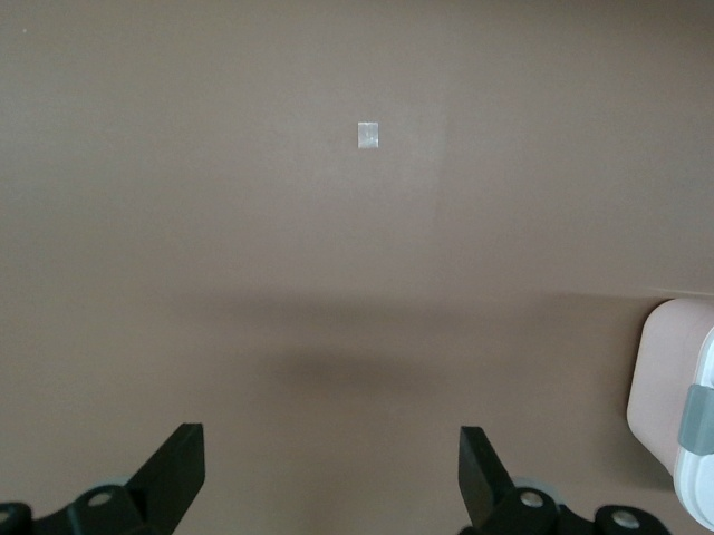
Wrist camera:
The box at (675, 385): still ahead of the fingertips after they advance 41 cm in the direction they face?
no

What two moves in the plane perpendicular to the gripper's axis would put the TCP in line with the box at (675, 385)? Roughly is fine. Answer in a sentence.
To line the gripper up with the box at (675, 385) in its own frame, it should move 34 cm to the right and 8 cm down.

